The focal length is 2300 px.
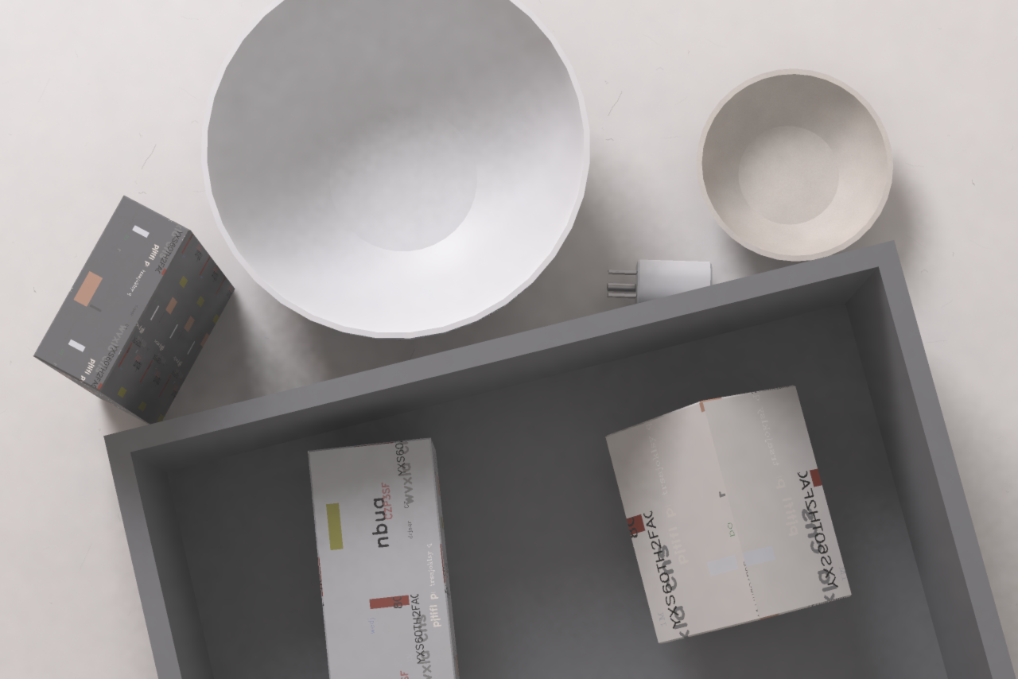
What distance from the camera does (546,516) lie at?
4.042ft

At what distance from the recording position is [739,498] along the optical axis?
1136mm

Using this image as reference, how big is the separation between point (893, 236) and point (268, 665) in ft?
1.345

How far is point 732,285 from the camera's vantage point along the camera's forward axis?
1.131m

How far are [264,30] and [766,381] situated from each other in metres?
0.327

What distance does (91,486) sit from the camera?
1238 mm

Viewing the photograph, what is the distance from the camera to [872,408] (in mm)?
1240

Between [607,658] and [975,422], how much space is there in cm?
23.6

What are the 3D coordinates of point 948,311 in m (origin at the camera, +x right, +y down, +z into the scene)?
(0.239, -0.015, 1.250)

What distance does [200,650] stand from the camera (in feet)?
3.925

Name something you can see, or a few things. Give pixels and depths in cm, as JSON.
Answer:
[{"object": "charger", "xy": [662, 279], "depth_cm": 122.0}, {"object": "box", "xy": [727, 513], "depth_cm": 113.3}]

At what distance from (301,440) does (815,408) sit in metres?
0.278

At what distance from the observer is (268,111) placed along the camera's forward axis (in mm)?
1235

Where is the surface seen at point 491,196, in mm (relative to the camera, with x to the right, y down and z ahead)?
(-10, -78, 1253)

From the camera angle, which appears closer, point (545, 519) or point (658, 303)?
point (658, 303)

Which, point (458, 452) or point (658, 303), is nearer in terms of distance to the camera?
point (658, 303)

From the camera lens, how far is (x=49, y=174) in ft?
4.142

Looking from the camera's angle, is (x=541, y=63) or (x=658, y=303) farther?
(x=541, y=63)
